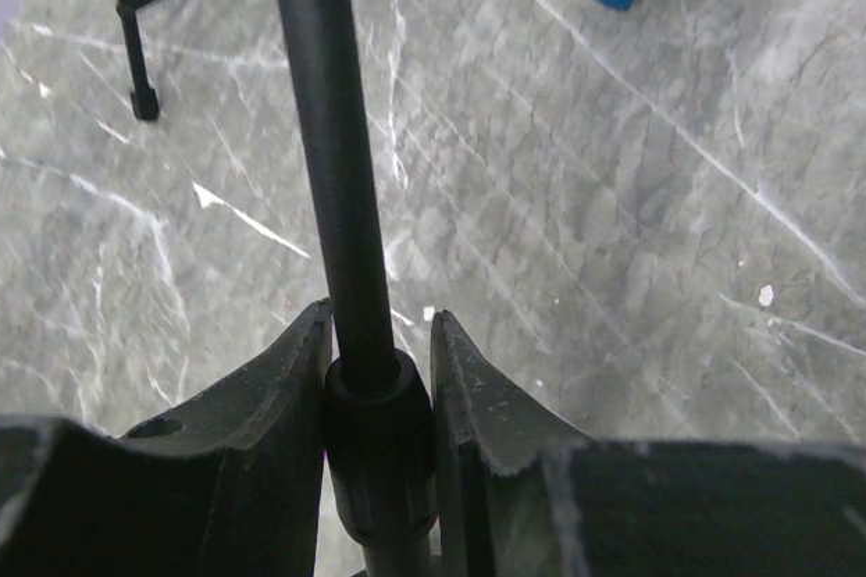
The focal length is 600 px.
Prompt: Compute the depth of the thin matte black stand rod located at column 332, row 148 in camera coordinates. Measure in cm. Roughly is fine.
Response: 10

